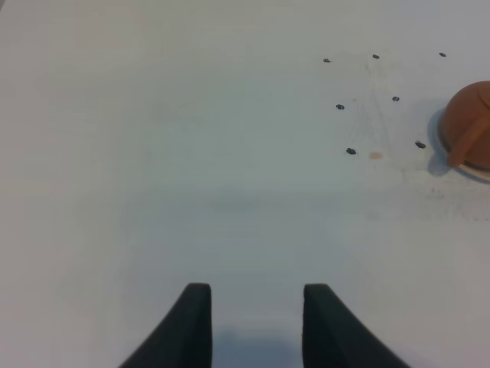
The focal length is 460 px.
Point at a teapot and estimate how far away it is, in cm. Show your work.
Pixel: (468, 126)
Edge pixels: (465, 87), (465, 163)
Apparent span = 163 - 87 = 76 px
Real span ≈ 7.2 cm
Distance from the camera = focal length · real span / apparent span = 460 · 7.2 / 76 = 43.6 cm
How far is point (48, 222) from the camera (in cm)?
39.6
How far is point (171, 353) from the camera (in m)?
0.09
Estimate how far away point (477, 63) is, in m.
0.56
